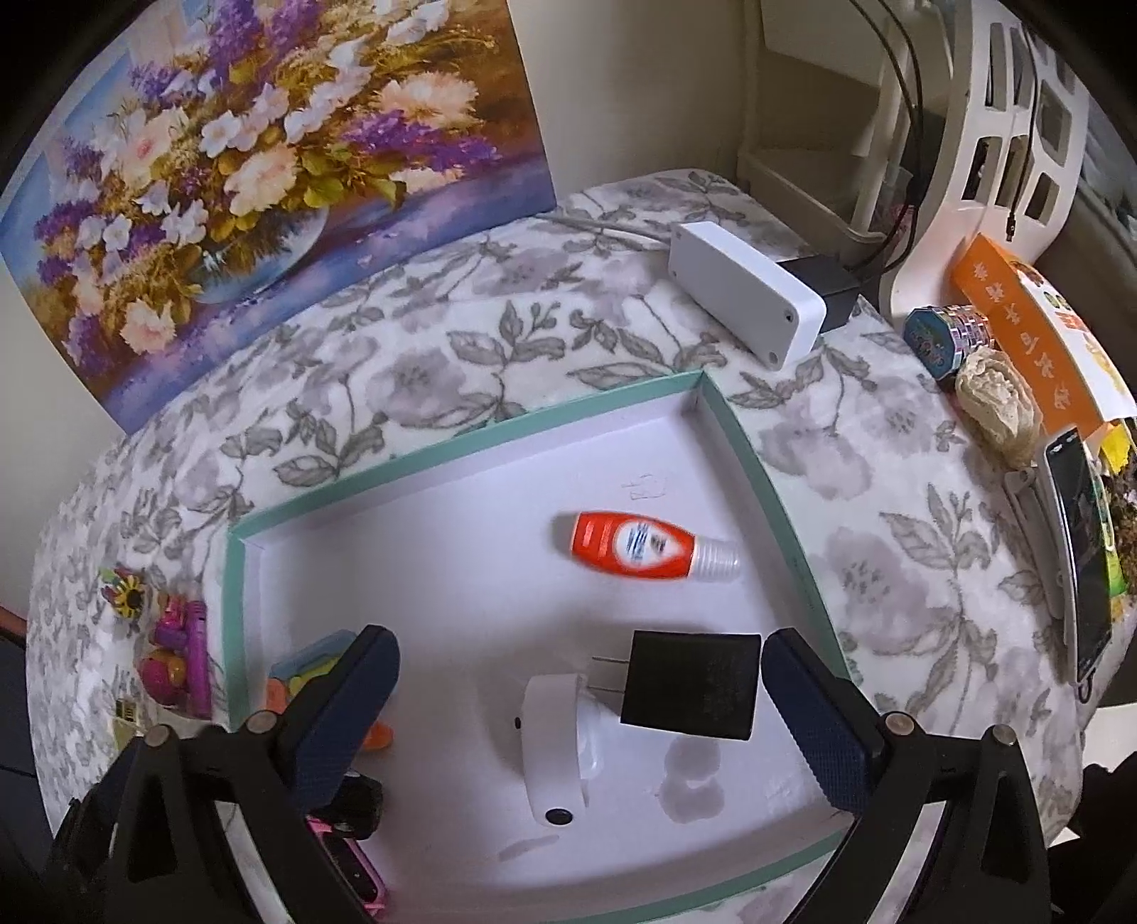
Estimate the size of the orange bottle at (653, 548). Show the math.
Actual size ≈ 7.4 cm
Endpoints: (572, 536), (740, 562)
Apparent size = √((740 - 572)² + (562 - 536)²) = 170 px
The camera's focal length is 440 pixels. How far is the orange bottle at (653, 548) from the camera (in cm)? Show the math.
Depth = focal length × actual size / apparent size = 440 × 7.4 / 170 = 19.2 cm
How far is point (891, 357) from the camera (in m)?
0.234
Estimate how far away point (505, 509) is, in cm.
21.6
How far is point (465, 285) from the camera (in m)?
0.302
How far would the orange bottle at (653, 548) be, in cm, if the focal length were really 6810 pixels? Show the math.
Depth = focal length × actual size / apparent size = 6810 × 7.4 / 170 = 296.4 cm
